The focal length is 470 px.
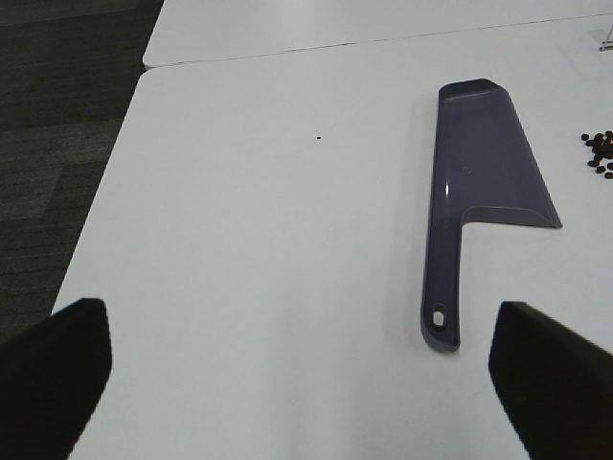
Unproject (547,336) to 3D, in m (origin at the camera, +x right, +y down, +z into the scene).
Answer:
(0.050, 0.026, 0.099)

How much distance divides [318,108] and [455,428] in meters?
0.386

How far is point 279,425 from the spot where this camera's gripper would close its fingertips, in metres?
0.259

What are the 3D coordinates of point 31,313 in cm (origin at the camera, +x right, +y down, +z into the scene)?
(-76.8, 29.4, 134.0)

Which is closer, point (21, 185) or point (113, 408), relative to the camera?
point (113, 408)

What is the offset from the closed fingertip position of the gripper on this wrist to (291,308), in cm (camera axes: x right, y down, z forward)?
(-1.1, 5.4, 28.8)

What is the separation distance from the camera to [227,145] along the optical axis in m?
0.559

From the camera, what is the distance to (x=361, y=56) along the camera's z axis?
651 mm

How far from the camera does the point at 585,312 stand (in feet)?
1.239

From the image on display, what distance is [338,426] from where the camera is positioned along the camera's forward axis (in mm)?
341

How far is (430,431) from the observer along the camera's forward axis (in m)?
0.333

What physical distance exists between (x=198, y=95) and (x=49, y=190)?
1282 millimetres

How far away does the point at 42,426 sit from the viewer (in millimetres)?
92

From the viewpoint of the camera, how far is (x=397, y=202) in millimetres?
473

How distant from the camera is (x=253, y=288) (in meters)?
0.425

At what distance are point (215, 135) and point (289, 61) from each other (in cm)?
17.1

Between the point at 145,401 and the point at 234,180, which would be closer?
the point at 145,401

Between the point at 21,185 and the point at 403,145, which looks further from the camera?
the point at 21,185

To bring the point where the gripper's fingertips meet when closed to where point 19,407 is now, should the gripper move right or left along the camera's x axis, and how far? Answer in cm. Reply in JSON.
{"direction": "left", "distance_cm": 5.0}

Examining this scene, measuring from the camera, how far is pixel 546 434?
0.325 ft

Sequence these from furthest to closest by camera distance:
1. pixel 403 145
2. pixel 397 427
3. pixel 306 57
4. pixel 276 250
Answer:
pixel 306 57 > pixel 403 145 > pixel 276 250 > pixel 397 427

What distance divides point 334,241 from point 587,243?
0.728 feet

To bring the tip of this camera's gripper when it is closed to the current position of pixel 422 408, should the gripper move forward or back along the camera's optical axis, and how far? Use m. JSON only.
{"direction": "forward", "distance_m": 0.223}

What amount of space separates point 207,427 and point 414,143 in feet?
1.151

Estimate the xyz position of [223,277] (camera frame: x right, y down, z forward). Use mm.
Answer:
(-75, 63, 437)

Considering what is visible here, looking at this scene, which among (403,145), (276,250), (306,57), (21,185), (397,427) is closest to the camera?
(397,427)

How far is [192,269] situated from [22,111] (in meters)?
1.950
